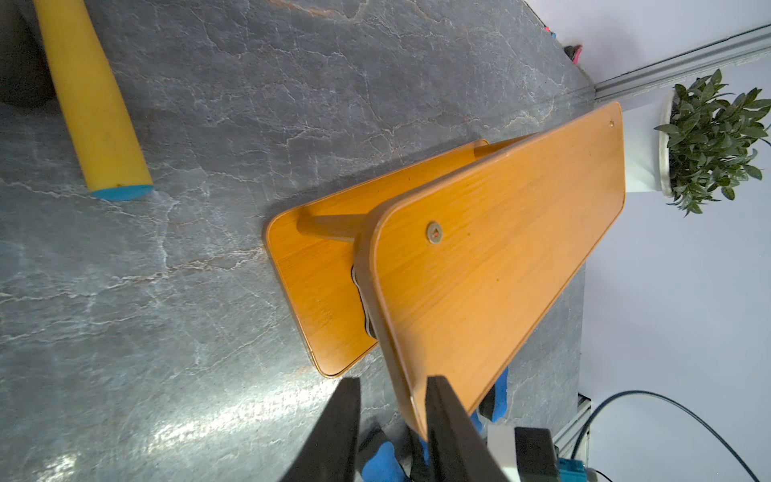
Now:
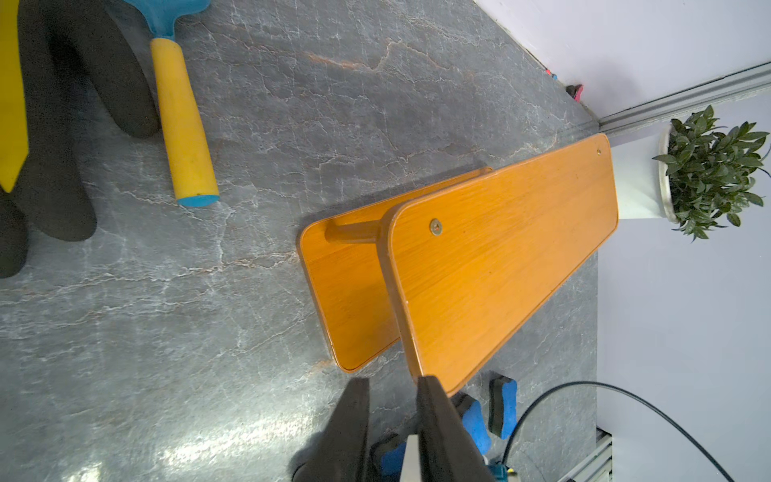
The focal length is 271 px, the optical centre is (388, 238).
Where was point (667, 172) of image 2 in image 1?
[669, 144]
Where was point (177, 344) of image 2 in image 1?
[115, 370]
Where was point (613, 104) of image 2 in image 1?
[611, 67]
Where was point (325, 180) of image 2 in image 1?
[294, 159]
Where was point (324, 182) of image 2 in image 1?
[293, 162]
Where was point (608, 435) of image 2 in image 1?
[588, 400]
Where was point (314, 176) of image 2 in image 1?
[280, 155]
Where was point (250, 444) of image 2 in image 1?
[219, 468]
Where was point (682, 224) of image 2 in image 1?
[677, 198]
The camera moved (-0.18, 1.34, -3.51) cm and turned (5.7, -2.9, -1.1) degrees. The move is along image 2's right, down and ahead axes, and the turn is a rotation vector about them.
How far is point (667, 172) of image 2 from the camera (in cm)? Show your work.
Same point in image 1: (669, 144)
Lens distortion: small
Without the rotation = (669, 144) rotated by (-5.7, 2.9, 1.1) degrees = (692, 175)
Shift in x = 692 - 667 = 25 px
Pixels from centre = 692 - 388 = 304 px
Depth = (focal length · move right - pixels from centre · move ahead) / shift = (271 · (-0.18) - 304 · (-3.51)) / 25 = (-48.78 - (-1067.04)) / 25 = 1018.26 / 25 = 40.7 cm
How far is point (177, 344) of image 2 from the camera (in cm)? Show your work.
Same point in image 1: (115, 370)
Lens distortion: small
Without the rotation = (115, 370) rotated by (-5.7, 2.9, 1.1) degrees = (125, 392)
Shift in x = 125 - 177 = -52 px
Pixels from centre = 125 - 388 = -263 px
Depth = (focal length · move right - pixels from centre · move ahead) / shift = (271 · (-0.18) - (-263) · (-3.51)) / (-52) = (-48.78 - 923.13) / (-52) = -971.91 / (-52) = 18.7 cm
